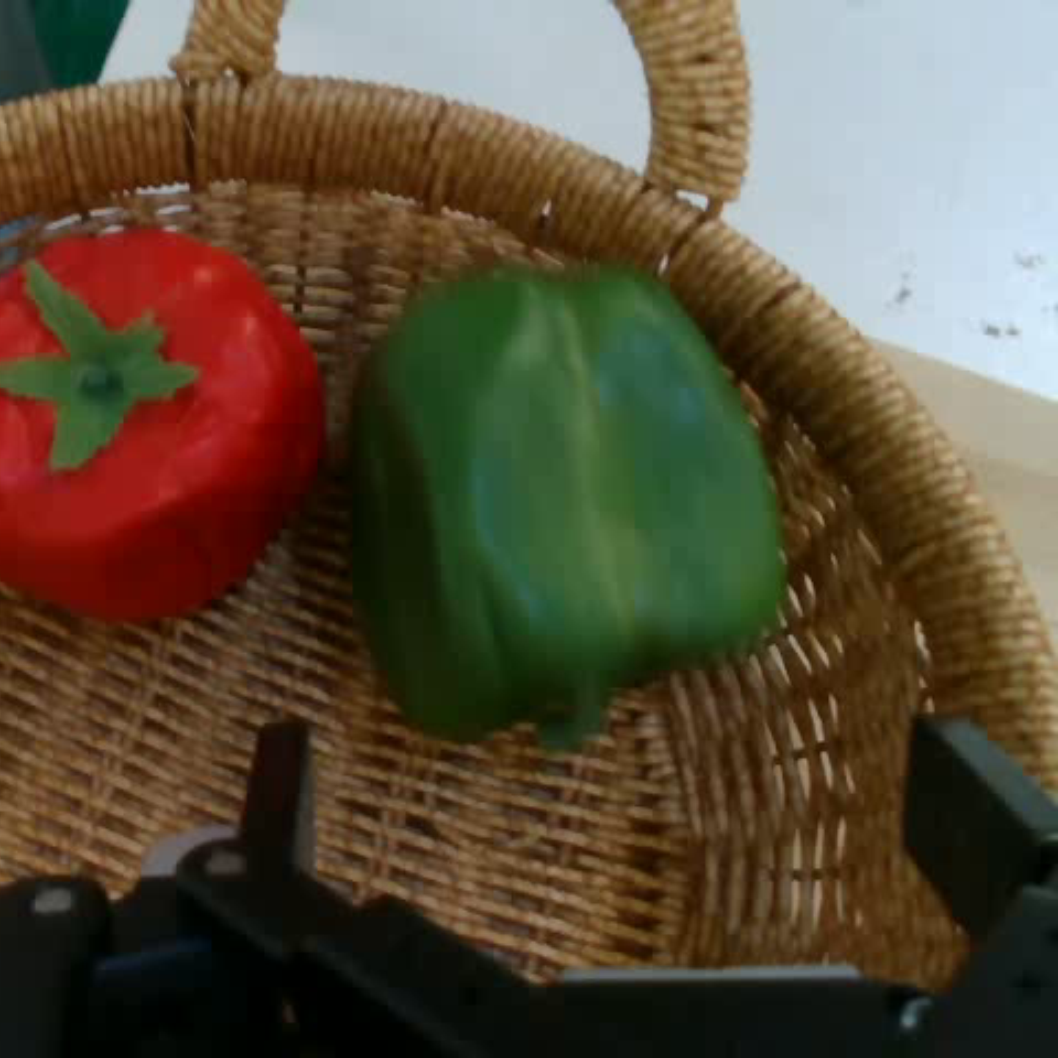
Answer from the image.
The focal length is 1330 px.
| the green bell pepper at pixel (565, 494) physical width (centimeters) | 7.3 |
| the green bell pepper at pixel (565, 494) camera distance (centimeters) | 21.4 |
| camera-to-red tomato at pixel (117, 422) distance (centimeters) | 23.5 |
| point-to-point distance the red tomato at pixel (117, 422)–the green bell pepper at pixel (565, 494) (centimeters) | 8.0 |
